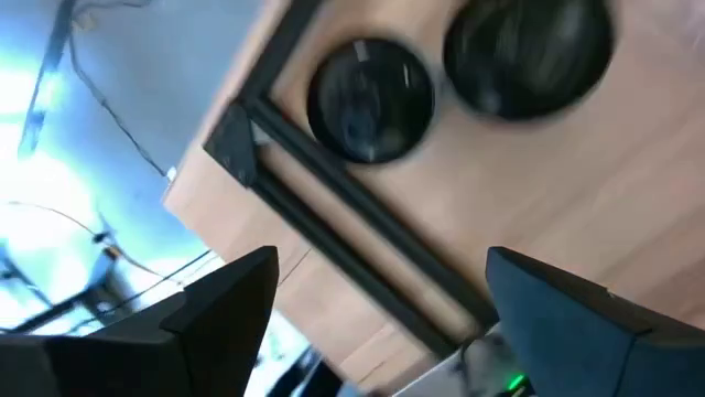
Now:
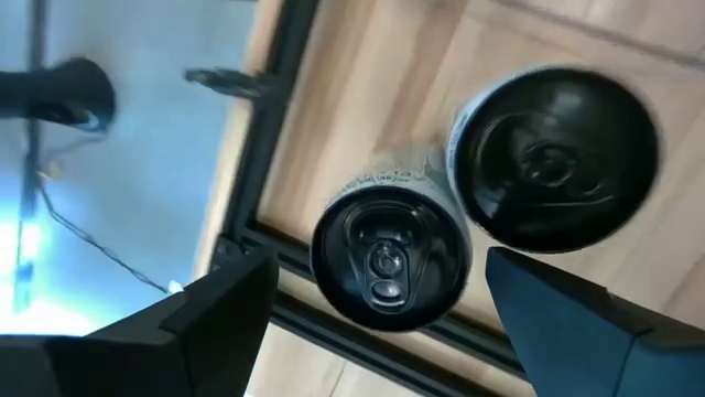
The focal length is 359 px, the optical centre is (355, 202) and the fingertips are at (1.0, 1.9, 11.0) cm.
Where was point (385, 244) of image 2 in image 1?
[374, 87]
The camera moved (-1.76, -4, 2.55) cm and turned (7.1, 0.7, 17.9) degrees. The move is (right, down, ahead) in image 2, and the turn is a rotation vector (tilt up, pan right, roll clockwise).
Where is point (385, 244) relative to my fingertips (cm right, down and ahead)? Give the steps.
Match in image 1: (374, 87)
Lens distortion: small
Corrected for the turn = (374, 87) rotated by (-7.1, -0.7, -17.9) degrees = (341, 134)
Disparity in y = 134 − 244 = -110 px
Pixels from centre = 134 − 202 = -68 px
Depth = (focal length × move down − pixels from centre × move ahead) ÷ disparity = (359 × (-4) − (-68) × 2.55) ÷ (-110) = (-1436 − (-173.4)) ÷ (-110) = -1262.6 ÷ (-110) = 11.5 cm
Right of the camera = (x − centre x) × depth ÷ focal length = (385 − 355) × 11.5 ÷ 359 = 1.0 cm
Down from the camera = (y − centre y) × depth ÷ focal length = (244 − 202) × 11.5 ÷ 359 = 1.3 cm
Offset = (right, down, depth) − fingertips = (1.0, 1.3, 11.5) − (1.0, 1.9, 11.0) = (0.0, -0.6, 0.5) cm
If I closed now, would that point be between the fingertips? maybe
